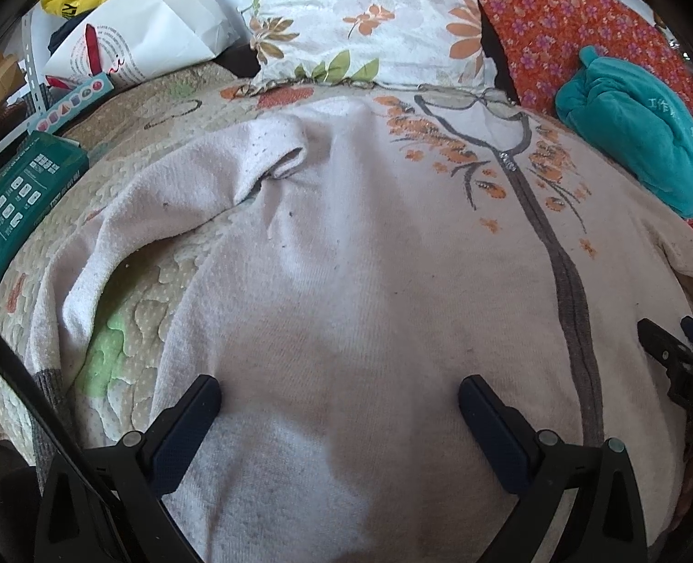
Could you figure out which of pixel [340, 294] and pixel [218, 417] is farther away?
Pixel [340, 294]
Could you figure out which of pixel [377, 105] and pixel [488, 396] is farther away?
Pixel [377, 105]
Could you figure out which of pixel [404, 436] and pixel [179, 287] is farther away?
Pixel [179, 287]
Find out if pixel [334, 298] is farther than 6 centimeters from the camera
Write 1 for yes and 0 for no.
1
